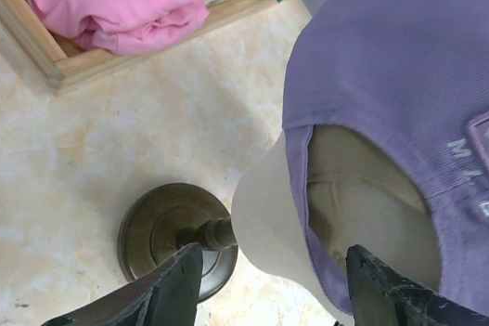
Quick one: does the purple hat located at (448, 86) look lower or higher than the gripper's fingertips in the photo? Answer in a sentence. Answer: The purple hat located at (448, 86) is higher in the photo.
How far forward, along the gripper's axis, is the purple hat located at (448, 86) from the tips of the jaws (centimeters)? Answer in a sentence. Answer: Along the tool axis, the purple hat located at (448, 86) sits beyond the tool tip by 4.0 centimeters.
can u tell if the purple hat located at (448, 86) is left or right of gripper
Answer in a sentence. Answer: The side of the gripper that the purple hat located at (448, 86) is on is the right.
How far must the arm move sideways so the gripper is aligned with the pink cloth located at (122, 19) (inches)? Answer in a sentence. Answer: The left/right gap between the gripper fingers and the pink cloth located at (122, 19) measures 6.5 inches left.
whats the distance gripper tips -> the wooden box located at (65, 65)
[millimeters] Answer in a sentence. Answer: The wooden box located at (65, 65) sits 349 millimeters from the gripper's fingertips.
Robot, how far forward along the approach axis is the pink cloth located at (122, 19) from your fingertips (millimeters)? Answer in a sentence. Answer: The forward distance from the fingertips along the gripper's pointing direction to the pink cloth located at (122, 19) is 318 millimeters.
